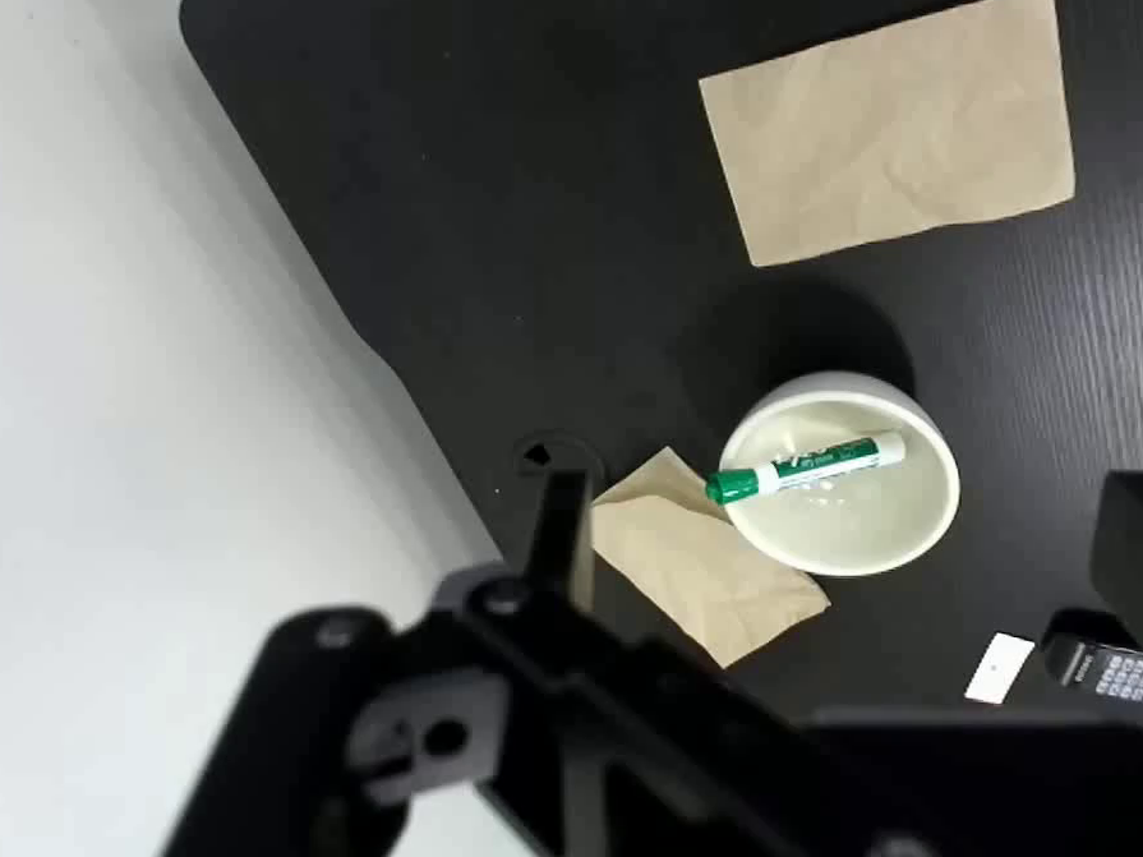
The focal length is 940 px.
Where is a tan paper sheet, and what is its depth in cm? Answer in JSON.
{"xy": [892, 133], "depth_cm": 46.1}
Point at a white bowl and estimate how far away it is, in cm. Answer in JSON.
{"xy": [852, 526], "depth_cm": 56.1}
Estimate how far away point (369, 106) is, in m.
0.505
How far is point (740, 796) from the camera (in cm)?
7.7
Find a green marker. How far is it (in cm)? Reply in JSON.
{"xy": [880, 450], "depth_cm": 53.1}
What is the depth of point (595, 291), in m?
0.545
